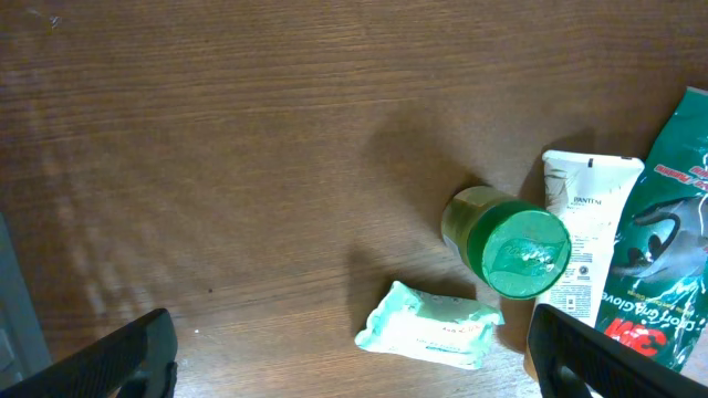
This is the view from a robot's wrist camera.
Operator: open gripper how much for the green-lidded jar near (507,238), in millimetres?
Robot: Just about 60 millimetres.
